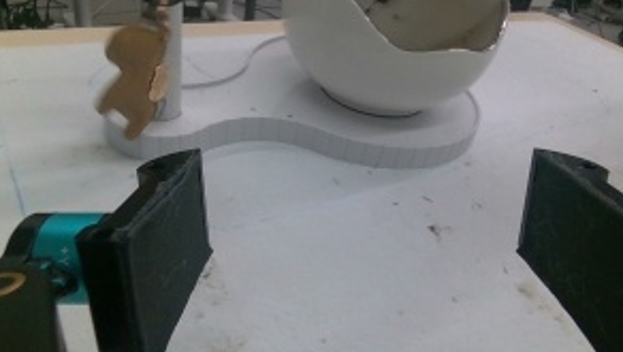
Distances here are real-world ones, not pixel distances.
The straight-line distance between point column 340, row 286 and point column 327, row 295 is 8 mm.
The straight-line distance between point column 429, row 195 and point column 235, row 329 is 138 mm.
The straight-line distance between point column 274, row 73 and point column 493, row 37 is 143 mm.
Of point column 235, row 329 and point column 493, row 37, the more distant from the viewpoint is point column 493, row 37.
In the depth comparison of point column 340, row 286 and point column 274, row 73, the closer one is point column 340, row 286.
